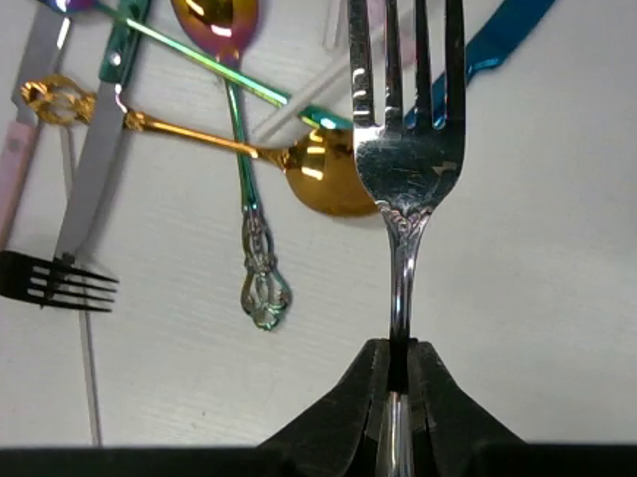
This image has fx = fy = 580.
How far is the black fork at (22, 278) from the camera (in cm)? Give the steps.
Physical size: about 2.3 cm
Opposite edges: (18, 300), (28, 255)
Size in the image = sqrt((28 - 18)^2 + (300 - 255)^2) = 46 px
Depth = focal length * physical size / size in the image = 580 * 2.3 / 46 = 29.0 cm
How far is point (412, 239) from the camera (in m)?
0.140
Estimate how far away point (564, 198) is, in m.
0.282
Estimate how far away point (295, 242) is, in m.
0.291
